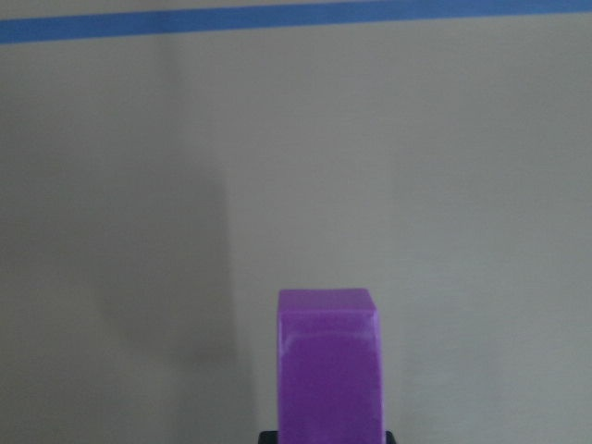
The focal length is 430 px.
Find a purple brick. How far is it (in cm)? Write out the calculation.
Location: (329, 376)
Opposite edges: (278, 367), (380, 366)
Span in pixels = √((380 - 278)² + (367 - 366)²) = 102 px
True span ≈ 3.1 cm
Distance = focal length · true span / span in pixels = 430 · 3.1 / 102 = 13.1 cm
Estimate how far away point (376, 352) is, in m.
0.132
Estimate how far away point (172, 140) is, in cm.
21.1
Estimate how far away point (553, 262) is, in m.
0.250
